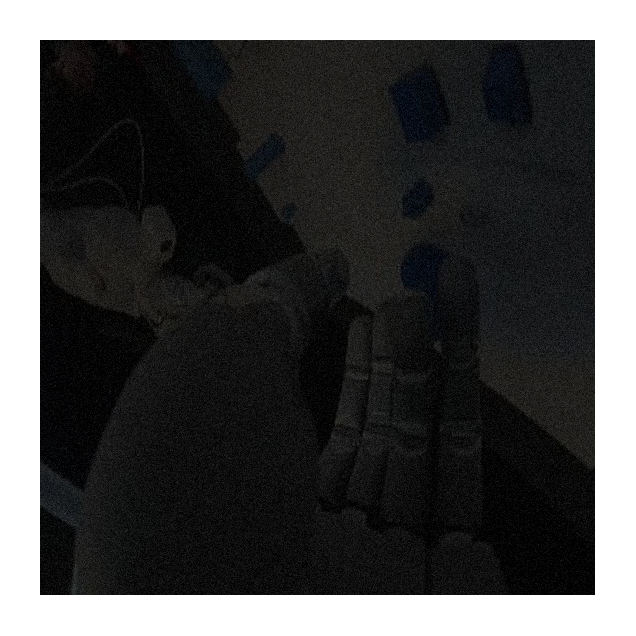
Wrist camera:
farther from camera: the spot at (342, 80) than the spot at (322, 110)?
No

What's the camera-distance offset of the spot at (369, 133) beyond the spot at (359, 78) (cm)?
Approximately 2.2 cm

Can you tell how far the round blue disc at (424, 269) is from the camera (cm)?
Approximately 15.7 cm

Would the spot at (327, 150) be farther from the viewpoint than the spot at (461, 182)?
Yes

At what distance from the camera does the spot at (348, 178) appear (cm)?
Approximately 18.9 cm

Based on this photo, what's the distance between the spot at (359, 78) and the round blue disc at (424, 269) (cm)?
Approximately 9.7 cm

